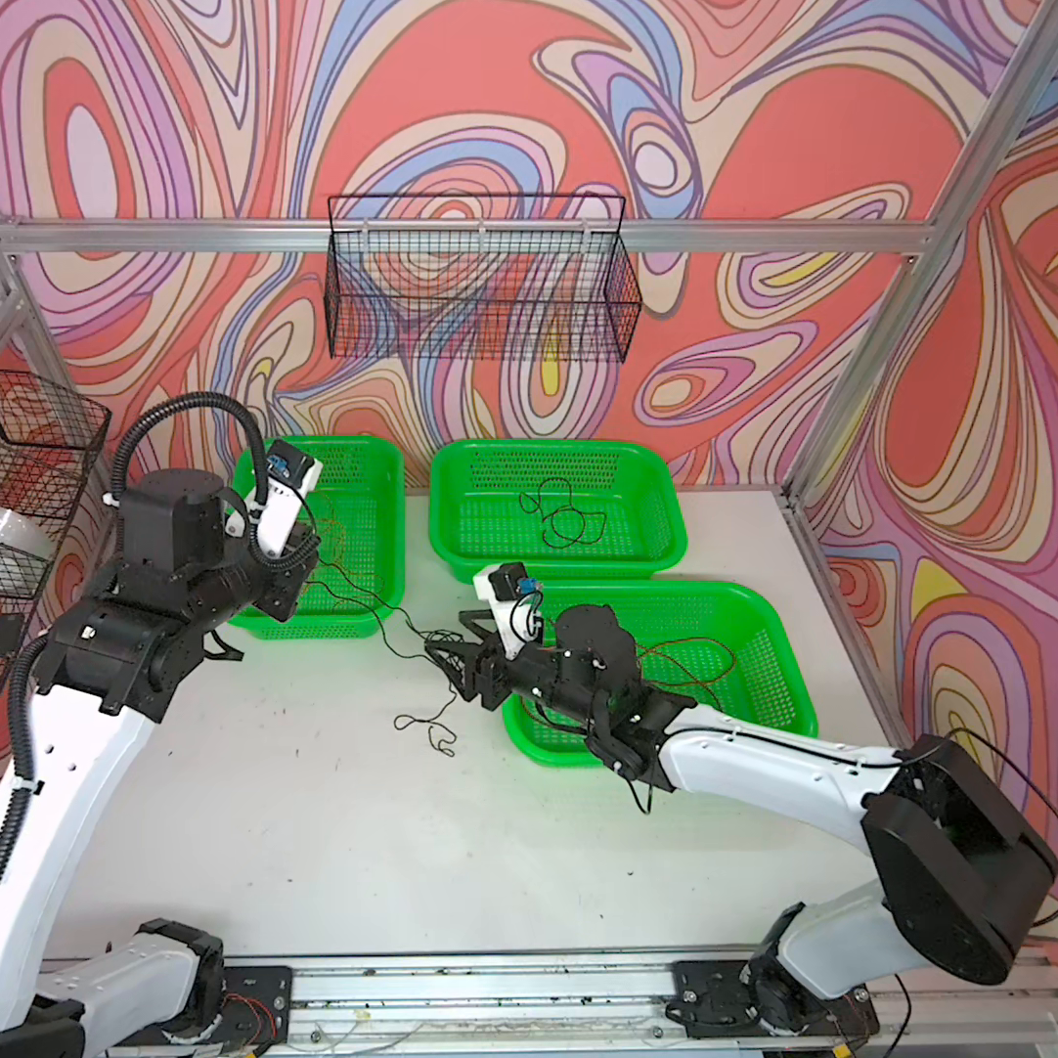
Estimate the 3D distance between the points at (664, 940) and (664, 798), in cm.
16.4
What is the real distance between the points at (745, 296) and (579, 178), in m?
0.311
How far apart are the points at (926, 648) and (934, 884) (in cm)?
64.7
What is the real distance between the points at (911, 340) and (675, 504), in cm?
38.6
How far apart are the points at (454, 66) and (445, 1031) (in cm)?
105.1
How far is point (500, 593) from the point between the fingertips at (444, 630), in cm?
12.2
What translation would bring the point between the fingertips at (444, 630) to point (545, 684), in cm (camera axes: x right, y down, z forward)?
9.8, 4.5, -9.7
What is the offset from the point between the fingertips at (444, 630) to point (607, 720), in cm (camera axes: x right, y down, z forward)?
14.4, 6.6, -15.9
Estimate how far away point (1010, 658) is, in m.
0.819
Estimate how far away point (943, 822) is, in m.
0.506
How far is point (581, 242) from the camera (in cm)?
92.1
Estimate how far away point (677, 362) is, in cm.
111.0
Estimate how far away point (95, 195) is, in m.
0.898
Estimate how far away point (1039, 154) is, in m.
0.805
